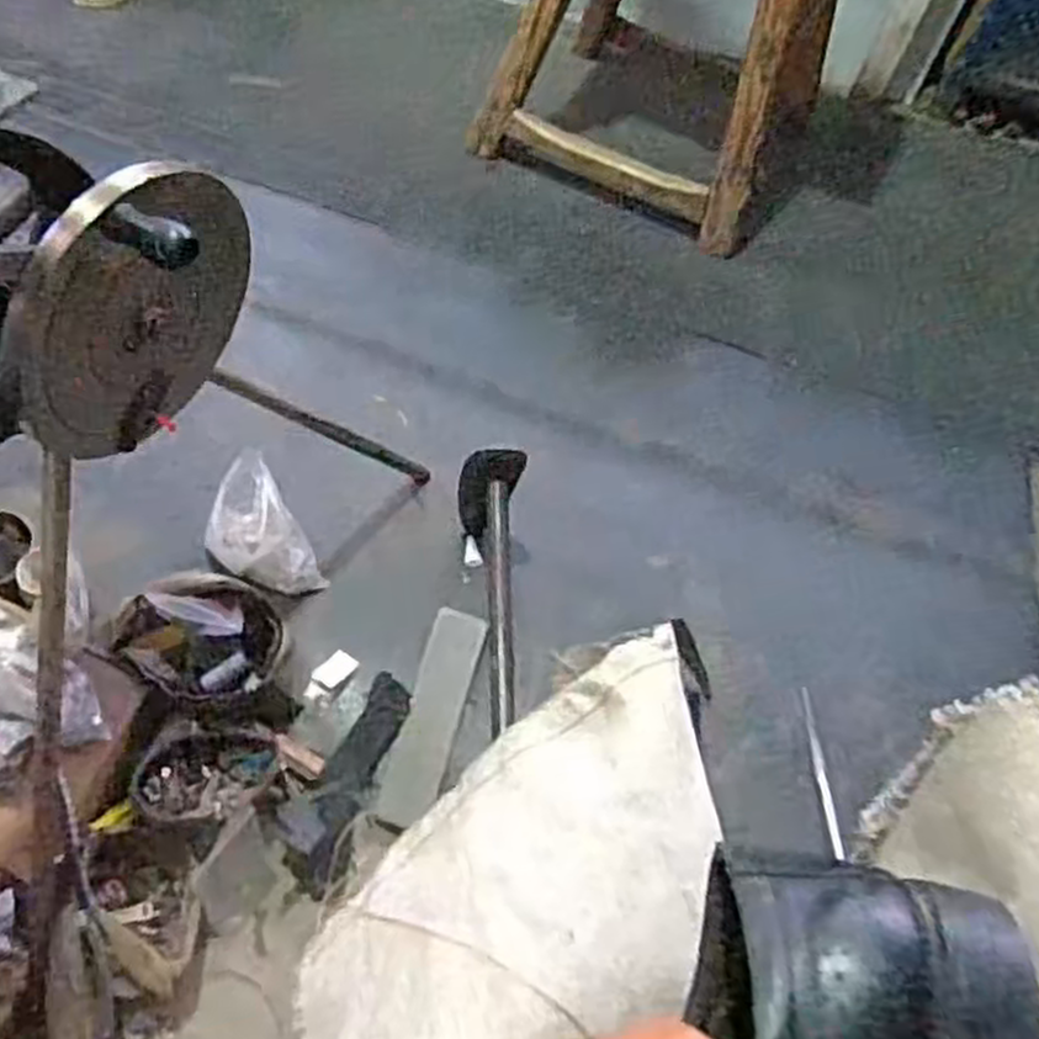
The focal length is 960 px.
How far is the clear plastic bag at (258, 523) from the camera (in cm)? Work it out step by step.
Edge pixels: (235, 458), (310, 595)
True size ≈ 14.7 cm
Apparent size = √((310 - 235)² + (595 - 458)²) = 156 px
Depth = focal length · true size / apparent size = 960 · 14.7 / 156 = 90.5 cm
